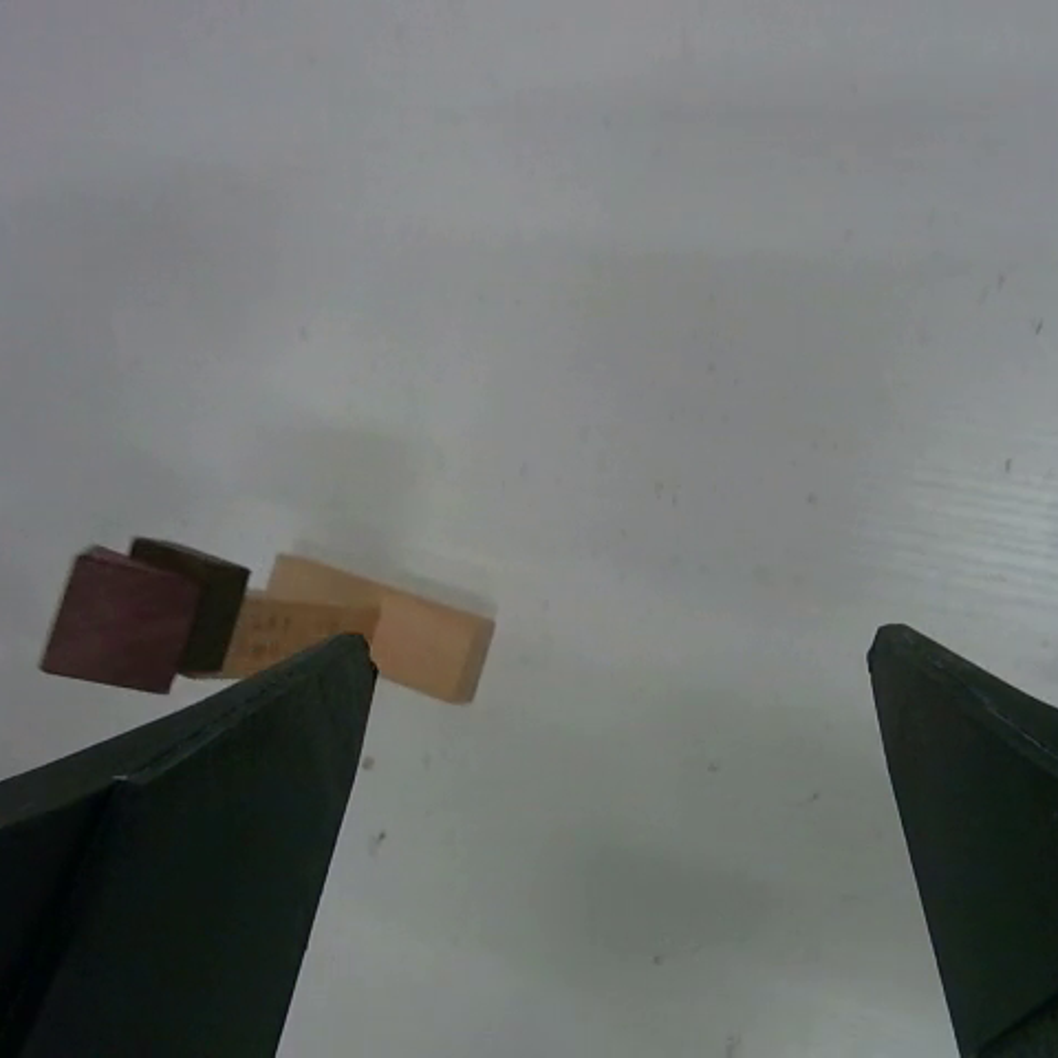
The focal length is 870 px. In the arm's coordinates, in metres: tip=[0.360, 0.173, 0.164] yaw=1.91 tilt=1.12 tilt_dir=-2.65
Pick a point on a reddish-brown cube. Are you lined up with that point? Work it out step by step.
Reddish-brown cube: at (124, 622)
Going straight down, the gripper lands at: (769, 684)
Error right in the picture ≈ -0.137 m
Error up in the picture ≈ 0.013 m
Picture right, in the arm's axes = (cos(yaw), sin(yaw)) = (cos(1.91), sin(1.91)) = (-0.333, 0.943)
Picture up, in the arm's axes = (-sin(yaw), cos(yaw)) = (-0.943, -0.333)
Move = error right × picture right + error up × picture up = -0.137 × (-0.333, 0.943) + 0.013 × (-0.943, -0.333) = (0.033, -0.134) m
New position = tip + move = (0.360, 0.173) + (0.033, -0.134) = (0.393, 0.039) m
Length of the move = √(0.033² + (-0.134)²) = 0.138 m
Lined up (within 0.02 m)? 0.138 ≥ 0.02, so no
